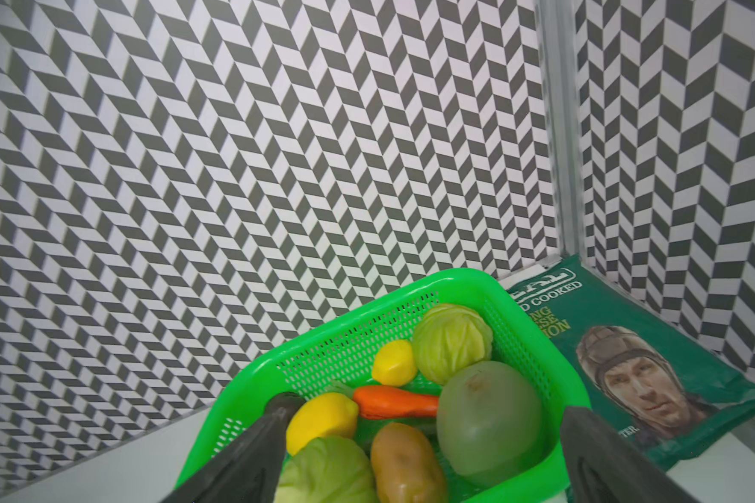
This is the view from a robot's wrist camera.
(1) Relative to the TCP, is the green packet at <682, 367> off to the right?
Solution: Yes.
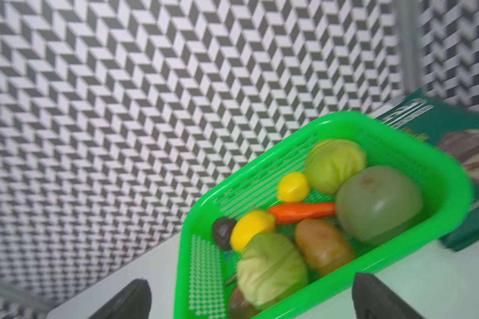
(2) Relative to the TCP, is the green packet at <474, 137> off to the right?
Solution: Yes.
